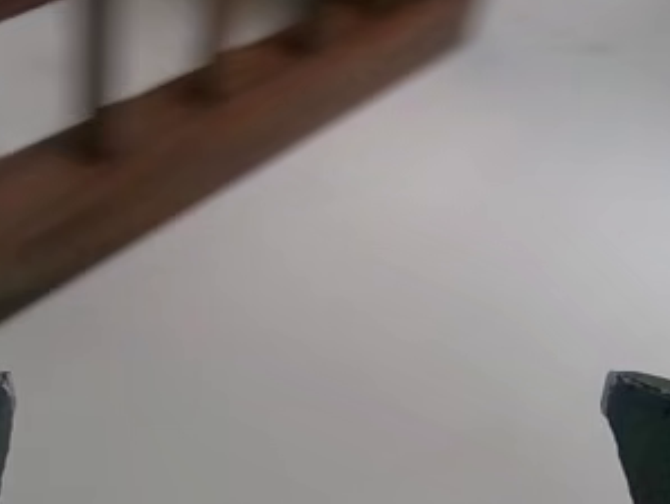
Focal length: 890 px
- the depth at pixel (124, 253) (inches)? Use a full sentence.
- From where the picture was taken, pixel (124, 253) is about 7.9 in away.
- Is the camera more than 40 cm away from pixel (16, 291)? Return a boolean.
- False
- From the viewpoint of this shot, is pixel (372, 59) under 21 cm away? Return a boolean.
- False
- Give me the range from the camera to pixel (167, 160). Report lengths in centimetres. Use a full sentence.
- From where the picture was taken, pixel (167, 160) is about 20.6 cm away.
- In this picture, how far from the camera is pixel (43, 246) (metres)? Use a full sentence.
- Along the camera's viewing axis, pixel (43, 246) is 0.181 m out.
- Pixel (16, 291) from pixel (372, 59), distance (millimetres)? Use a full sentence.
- As the crow flies, pixel (16, 291) to pixel (372, 59) is 132 mm.
